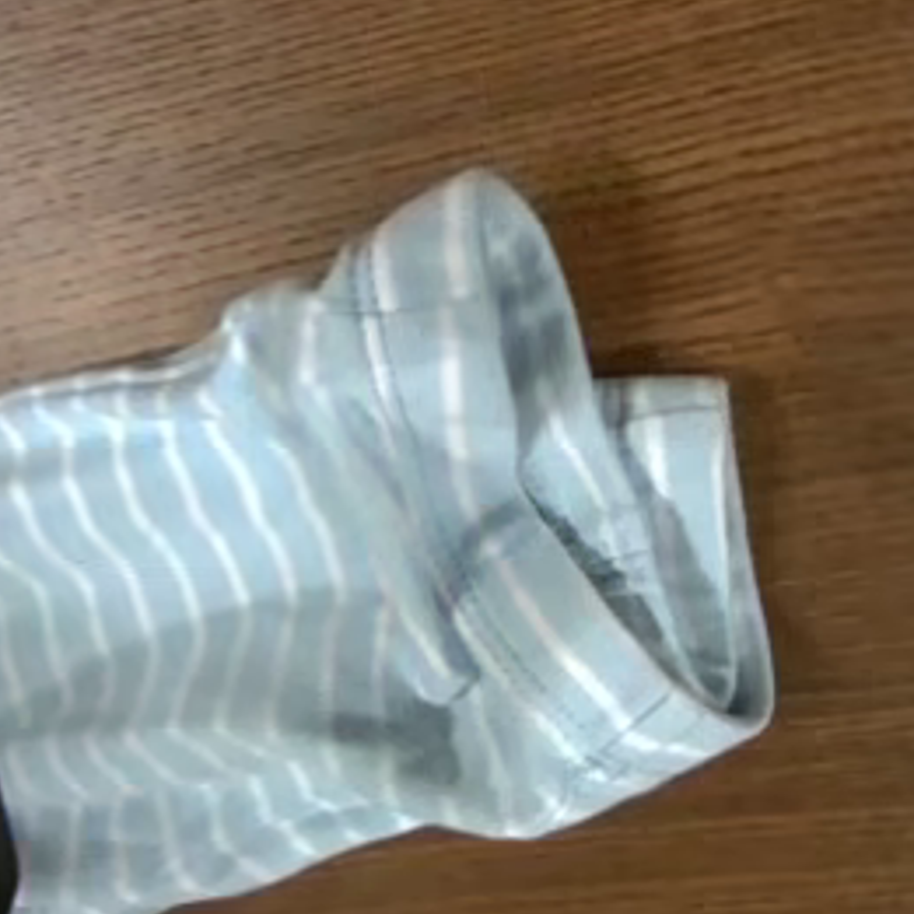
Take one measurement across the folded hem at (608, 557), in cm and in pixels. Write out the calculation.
True size ~ 10.7 cm
Edge pixels: (474, 174), (684, 772)
Size in the image = sqrt((684 - 474)**2 + (772 - 174)**2) = 634 px
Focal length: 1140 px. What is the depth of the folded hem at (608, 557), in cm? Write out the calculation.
Depth = focal length * true size / size in the image = 1140 * 10.7 / 634 = 19.2 cm
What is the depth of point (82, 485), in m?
0.214
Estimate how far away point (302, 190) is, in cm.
20.0
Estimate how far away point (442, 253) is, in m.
0.179
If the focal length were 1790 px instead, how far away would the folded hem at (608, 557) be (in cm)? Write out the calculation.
Depth = focal length * true size / size in the image = 1790 * 10.7 / 634 = 30.2 cm
